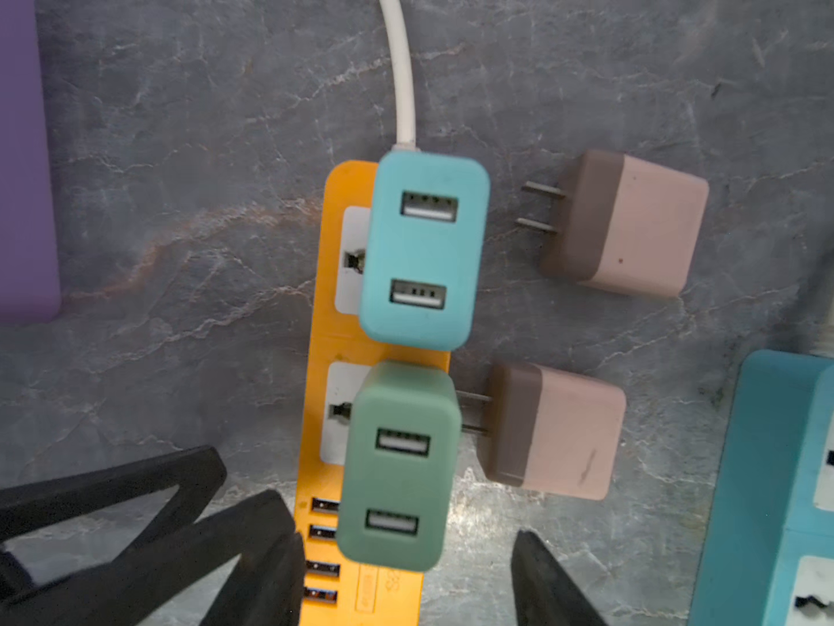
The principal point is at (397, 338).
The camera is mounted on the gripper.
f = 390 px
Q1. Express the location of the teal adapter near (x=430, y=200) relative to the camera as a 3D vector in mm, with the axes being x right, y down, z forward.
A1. 5, -27, 86

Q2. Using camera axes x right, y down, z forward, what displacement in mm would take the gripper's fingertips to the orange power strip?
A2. -11, 45, 45

